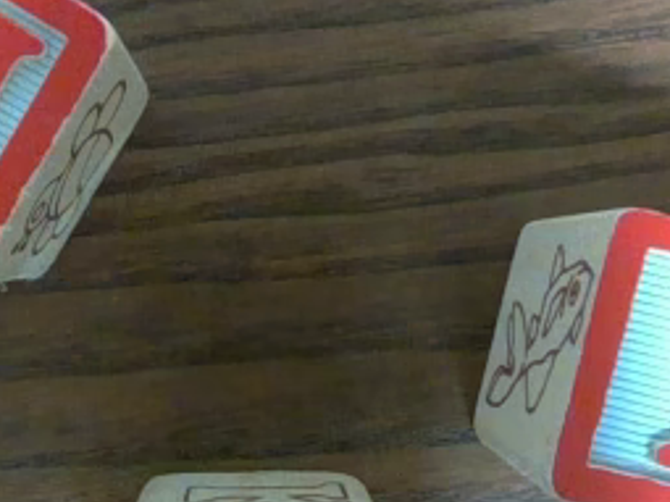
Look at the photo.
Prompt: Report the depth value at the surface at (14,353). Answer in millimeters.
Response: Close to 110 mm.

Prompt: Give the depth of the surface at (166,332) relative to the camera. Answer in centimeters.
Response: I'd say 11.2 cm.

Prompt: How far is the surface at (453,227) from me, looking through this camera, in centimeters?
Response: I'd say 11.6 cm.

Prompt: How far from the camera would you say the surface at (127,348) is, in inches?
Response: It's roughly 4.4 in from the lens.

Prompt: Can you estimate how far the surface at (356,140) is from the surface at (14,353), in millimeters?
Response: About 54 mm apart.

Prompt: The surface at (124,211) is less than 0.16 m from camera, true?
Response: yes

